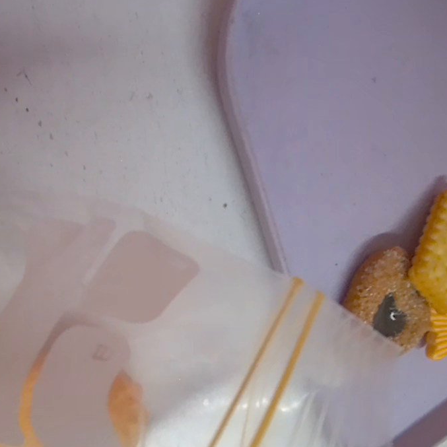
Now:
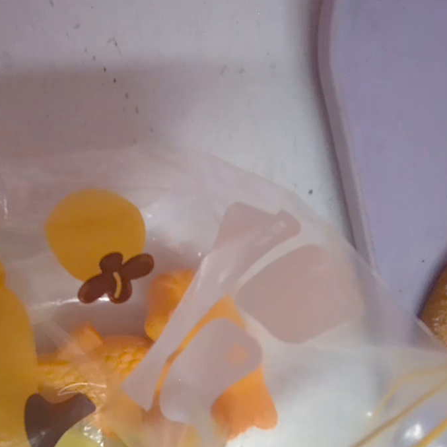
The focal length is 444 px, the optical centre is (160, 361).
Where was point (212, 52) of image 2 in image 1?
[119, 81]
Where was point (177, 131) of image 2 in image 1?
[91, 154]
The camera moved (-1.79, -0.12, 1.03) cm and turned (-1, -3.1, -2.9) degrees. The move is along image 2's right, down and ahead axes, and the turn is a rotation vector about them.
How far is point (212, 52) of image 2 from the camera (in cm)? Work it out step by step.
Match in image 1: (119, 81)
Lens distortion: small, but non-square pixels can throw off triangulation
Depth ≈ 14.2 cm
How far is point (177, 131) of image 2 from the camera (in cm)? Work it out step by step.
Match in image 1: (91, 154)
Lens distortion: small, but non-square pixels can throw off triangulation
Depth ≈ 14.6 cm
